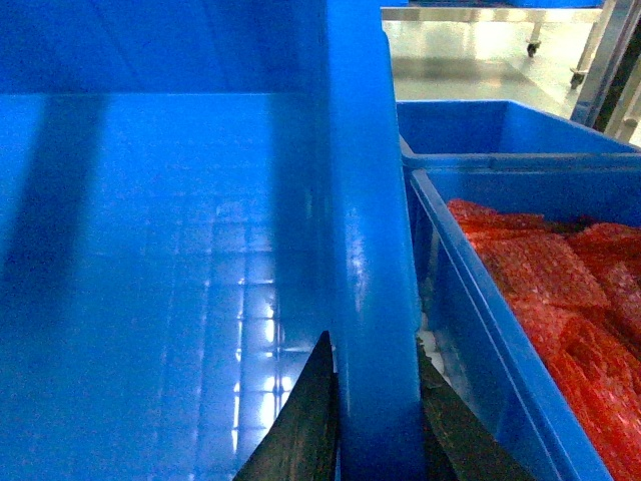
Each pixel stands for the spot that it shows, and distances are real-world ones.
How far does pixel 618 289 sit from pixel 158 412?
454 mm

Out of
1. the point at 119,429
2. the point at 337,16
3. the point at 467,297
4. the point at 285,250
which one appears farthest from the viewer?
the point at 467,297

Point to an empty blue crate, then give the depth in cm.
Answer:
(501,124), 92.4 cm

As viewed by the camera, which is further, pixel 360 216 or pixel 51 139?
pixel 51 139

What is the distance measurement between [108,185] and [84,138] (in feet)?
0.16

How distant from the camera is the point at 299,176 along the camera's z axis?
28.3 cm

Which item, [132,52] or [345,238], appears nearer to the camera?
[345,238]

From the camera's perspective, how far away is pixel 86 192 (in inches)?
10.68

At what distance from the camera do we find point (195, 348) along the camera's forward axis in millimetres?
233

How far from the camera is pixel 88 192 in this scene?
0.27 m

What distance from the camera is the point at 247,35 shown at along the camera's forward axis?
269 mm

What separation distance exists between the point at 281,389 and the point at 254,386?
0.01 metres

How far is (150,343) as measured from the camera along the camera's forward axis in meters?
0.23

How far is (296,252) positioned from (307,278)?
1.9cm

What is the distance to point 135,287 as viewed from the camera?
0.803 ft

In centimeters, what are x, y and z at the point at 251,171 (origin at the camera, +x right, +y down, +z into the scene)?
(-5.2, -5.3, 27.8)

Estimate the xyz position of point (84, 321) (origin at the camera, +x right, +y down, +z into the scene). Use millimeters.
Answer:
(-147, 44, 241)

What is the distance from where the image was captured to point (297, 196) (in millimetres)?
277
